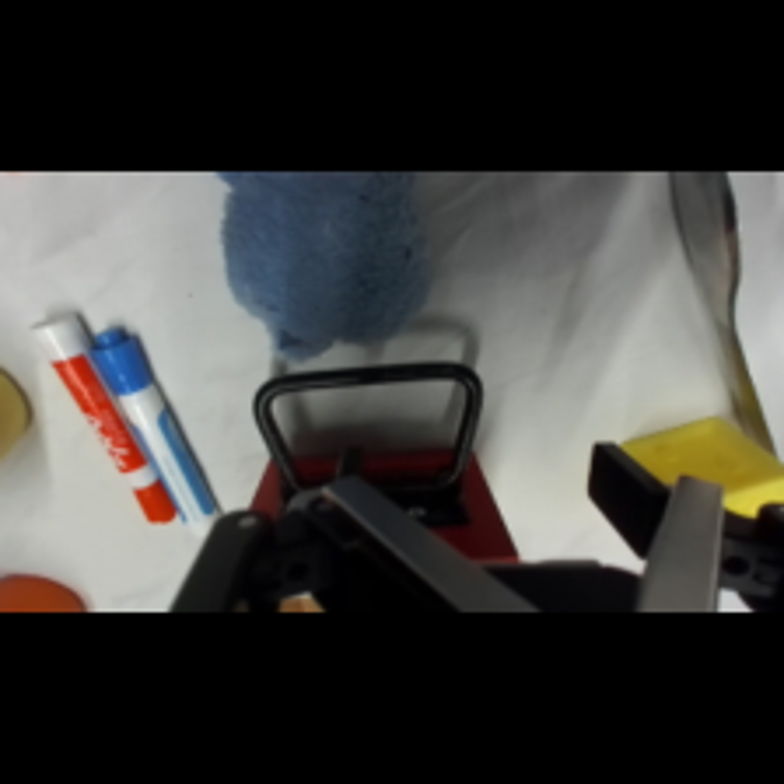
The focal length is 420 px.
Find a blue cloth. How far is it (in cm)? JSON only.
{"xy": [323, 260], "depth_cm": 14.4}
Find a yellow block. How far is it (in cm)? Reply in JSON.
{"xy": [712, 449], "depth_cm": 22.9}
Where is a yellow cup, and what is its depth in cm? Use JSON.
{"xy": [15, 414], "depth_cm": 21.2}
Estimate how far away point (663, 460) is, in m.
0.234
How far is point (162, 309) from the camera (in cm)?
20.1
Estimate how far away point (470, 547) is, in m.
0.176
